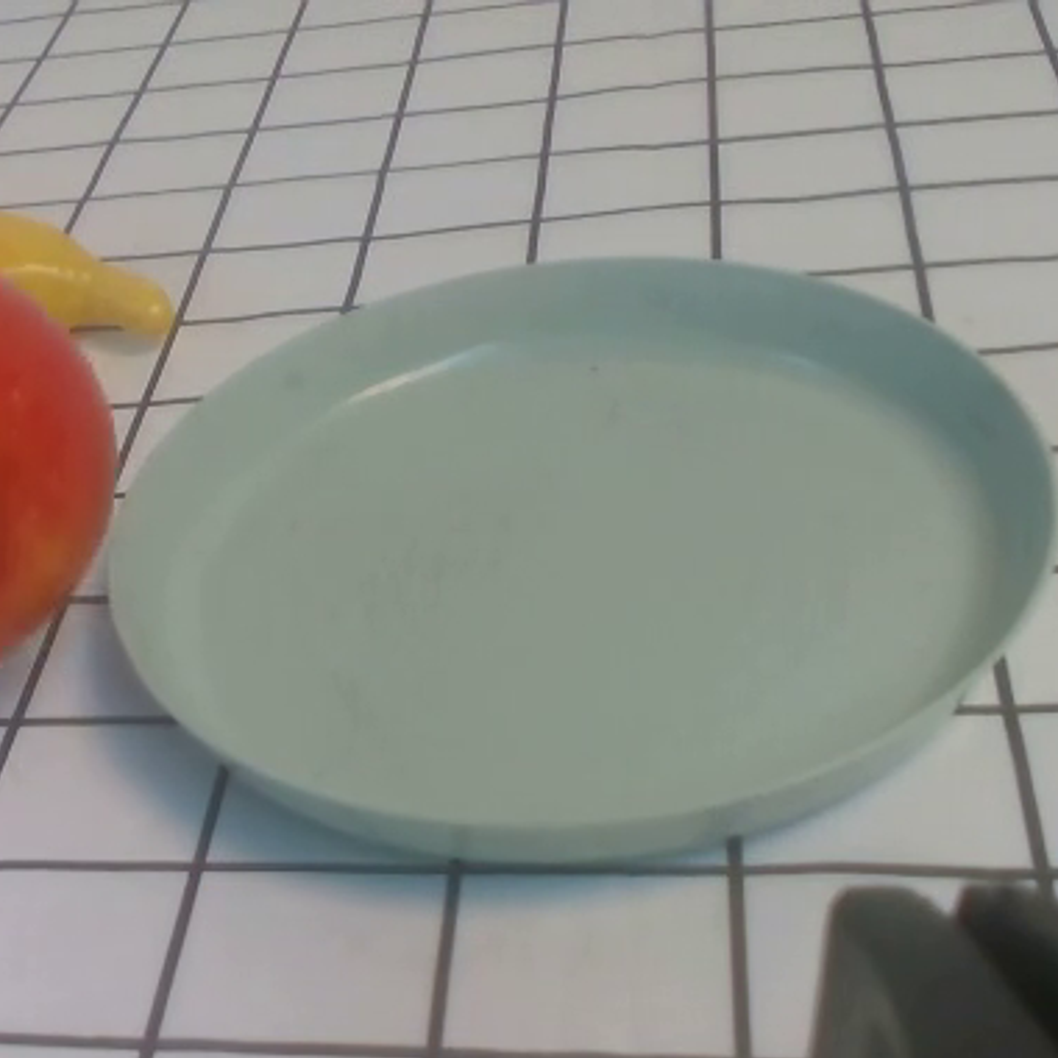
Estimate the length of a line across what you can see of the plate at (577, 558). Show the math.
Actual size: about 19.0 cm
Opposite edges: (113, 587), (1052, 535)
Apparent size = sqrt((1052 - 113)^2 + (587 - 535)^2) = 940 px
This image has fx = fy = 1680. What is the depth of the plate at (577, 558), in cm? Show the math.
Depth = focal length * actual size / apparent size = 1680 * 19.0 / 940 = 34.0 cm
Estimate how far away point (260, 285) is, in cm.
49.3
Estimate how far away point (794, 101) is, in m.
0.513
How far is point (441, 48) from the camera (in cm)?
59.7
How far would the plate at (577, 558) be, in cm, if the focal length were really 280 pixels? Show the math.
Depth = focal length * actual size / apparent size = 280 * 19.0 / 940 = 5.7 cm
